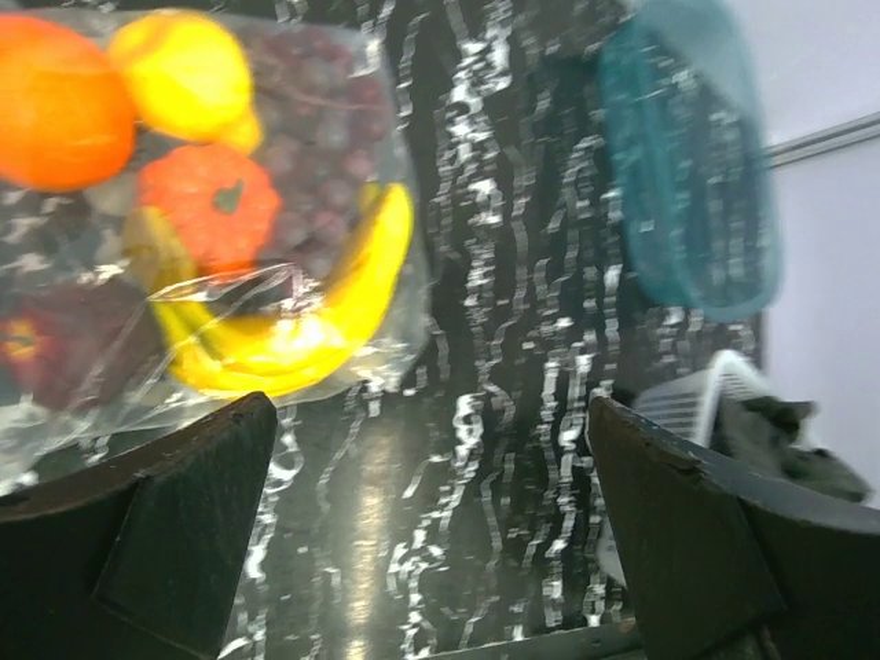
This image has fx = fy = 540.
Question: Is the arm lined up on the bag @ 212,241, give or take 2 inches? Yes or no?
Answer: no

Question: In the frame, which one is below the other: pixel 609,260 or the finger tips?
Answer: The finger tips appear below pixel 609,260 in the frame.

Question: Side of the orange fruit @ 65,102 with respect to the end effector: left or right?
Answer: I'm going with left.

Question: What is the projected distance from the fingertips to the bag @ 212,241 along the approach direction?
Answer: 13.2 centimeters more.

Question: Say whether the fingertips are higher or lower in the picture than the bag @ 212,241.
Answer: In the picture, the fingertips appear lower than the bag @ 212,241.

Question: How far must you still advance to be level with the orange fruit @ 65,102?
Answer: Around 14.2 centimeters forward.

